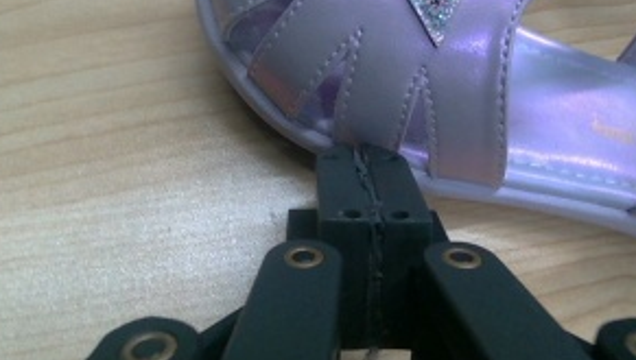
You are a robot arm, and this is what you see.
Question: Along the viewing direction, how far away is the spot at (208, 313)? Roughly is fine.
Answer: 10 cm

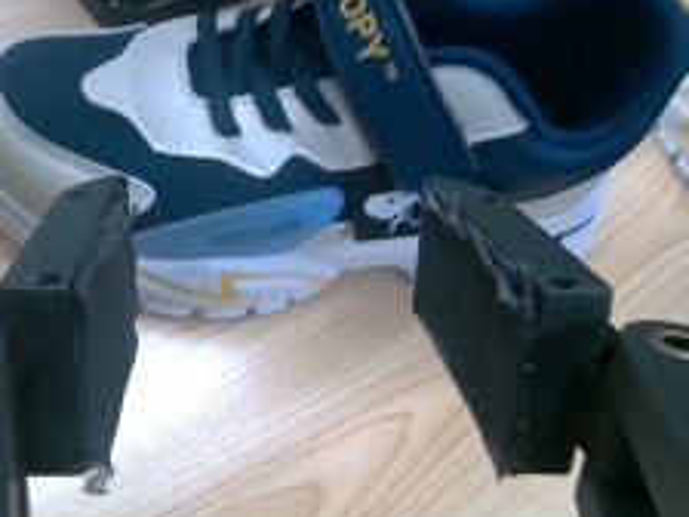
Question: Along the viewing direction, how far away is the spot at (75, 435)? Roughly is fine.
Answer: 8 cm

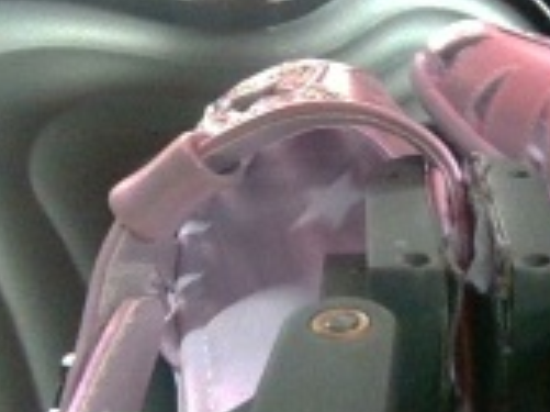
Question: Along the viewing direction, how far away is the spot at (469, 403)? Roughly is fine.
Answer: 9 cm

